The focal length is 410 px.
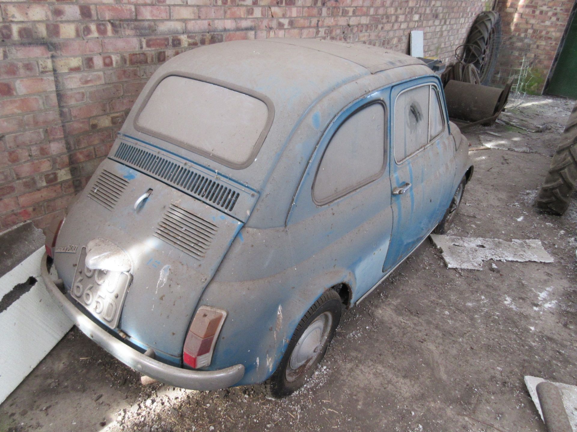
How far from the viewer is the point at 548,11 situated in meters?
9.80

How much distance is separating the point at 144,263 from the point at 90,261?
0.27 metres

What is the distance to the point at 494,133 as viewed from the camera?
24.5ft

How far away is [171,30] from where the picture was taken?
3.32 metres

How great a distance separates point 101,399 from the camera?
7.54 feet

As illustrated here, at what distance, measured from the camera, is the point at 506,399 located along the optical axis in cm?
256

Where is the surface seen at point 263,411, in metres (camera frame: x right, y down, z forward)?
(-0.14, 1.12, 2.31)

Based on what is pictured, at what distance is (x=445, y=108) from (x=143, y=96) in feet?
7.90

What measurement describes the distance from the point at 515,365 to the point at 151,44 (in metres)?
3.60

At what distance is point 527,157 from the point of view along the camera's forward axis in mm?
6445

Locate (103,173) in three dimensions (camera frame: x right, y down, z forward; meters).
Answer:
(-1.09, -0.25, 2.40)

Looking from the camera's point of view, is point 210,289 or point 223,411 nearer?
point 210,289

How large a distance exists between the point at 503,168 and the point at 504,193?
92 cm

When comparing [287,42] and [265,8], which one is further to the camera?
[265,8]

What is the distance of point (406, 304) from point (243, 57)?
224 centimetres

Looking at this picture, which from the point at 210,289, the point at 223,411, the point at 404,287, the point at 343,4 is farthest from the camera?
the point at 343,4

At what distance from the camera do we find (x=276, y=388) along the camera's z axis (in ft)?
7.31

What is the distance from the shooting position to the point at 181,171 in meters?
2.17

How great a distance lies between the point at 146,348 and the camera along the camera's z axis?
74.9 inches

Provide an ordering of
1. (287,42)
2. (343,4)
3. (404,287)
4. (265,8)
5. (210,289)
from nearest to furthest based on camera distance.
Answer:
1. (210,289)
2. (287,42)
3. (404,287)
4. (265,8)
5. (343,4)

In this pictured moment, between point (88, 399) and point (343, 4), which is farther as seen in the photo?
point (343, 4)

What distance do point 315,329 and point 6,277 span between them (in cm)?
181

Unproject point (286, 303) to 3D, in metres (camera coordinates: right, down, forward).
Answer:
(-0.01, 0.43, 1.98)
